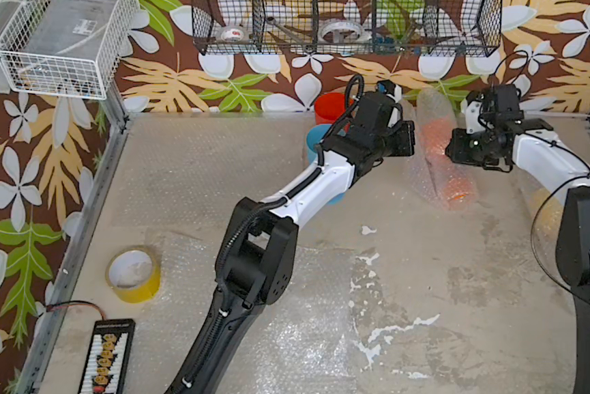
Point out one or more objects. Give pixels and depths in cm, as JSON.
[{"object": "white tape roll in basket", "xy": [340, 24], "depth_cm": 100.0}, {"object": "white wire basket", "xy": [65, 29], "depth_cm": 87.5}]
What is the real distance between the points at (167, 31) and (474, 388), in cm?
92.5
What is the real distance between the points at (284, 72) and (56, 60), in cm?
51.4
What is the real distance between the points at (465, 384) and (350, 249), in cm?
31.2
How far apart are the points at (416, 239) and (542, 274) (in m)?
0.250
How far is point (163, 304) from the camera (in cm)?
91.7
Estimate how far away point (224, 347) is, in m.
0.666
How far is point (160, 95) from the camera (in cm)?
122.6
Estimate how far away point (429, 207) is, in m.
1.049
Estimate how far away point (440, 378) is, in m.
0.848
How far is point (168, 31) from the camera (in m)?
1.085
